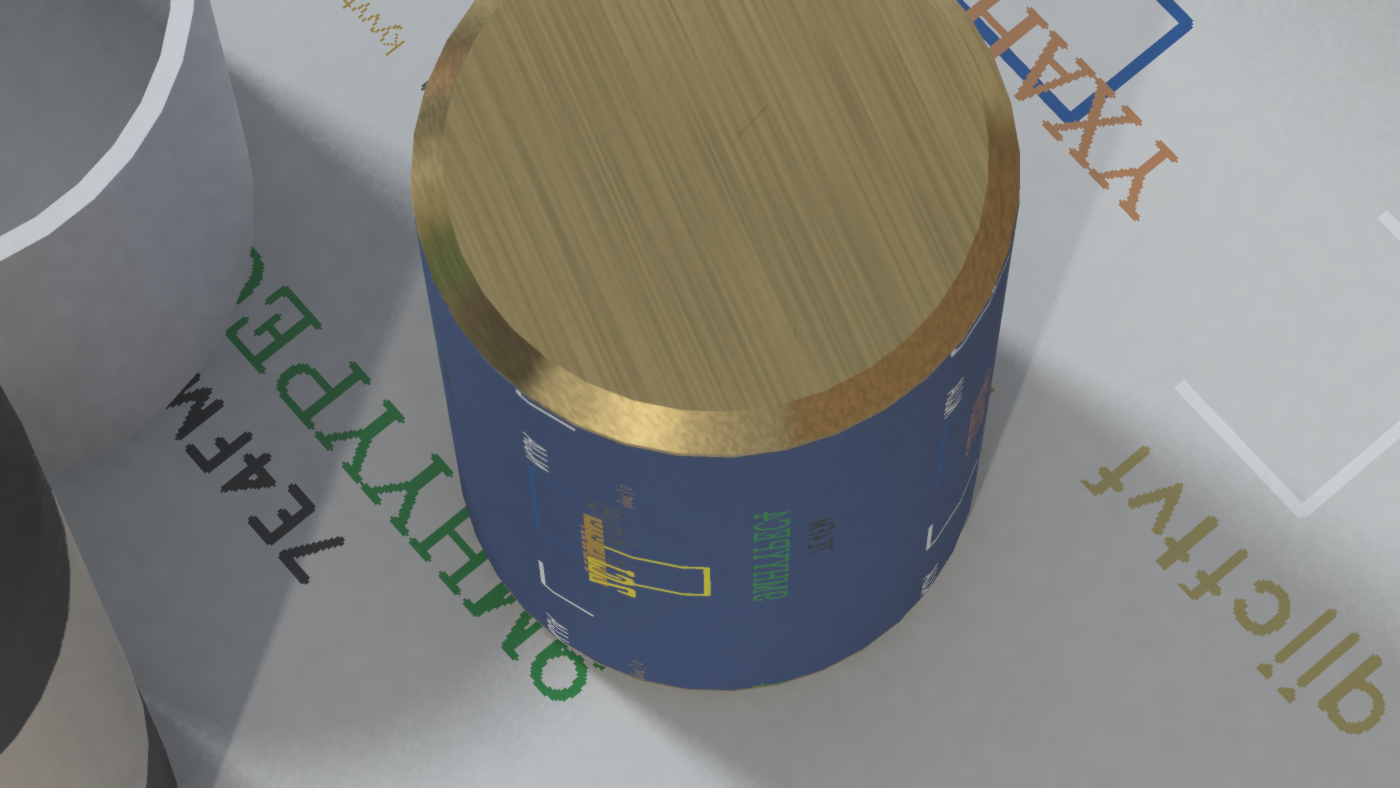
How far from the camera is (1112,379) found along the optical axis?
0.66 metres

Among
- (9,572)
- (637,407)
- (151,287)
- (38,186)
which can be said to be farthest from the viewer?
(38,186)

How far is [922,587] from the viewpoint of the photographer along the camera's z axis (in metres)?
0.64

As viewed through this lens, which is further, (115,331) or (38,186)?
(38,186)

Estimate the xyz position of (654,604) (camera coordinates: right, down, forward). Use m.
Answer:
(-0.006, 0.028, 0.608)

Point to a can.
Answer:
(716, 314)

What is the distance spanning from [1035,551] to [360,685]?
0.10m

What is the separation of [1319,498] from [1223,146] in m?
0.06

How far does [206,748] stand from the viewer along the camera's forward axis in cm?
64.5

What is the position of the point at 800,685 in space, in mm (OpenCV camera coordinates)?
(14, 41, 648)

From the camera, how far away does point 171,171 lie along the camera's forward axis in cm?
60.7

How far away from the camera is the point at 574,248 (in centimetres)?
55.2

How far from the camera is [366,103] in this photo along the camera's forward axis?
2.225 feet

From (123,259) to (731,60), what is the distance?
3.82 inches

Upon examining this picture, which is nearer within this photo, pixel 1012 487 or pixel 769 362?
pixel 769 362

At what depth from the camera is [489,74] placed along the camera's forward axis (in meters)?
0.56

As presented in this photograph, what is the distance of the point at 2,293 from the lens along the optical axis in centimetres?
59.4
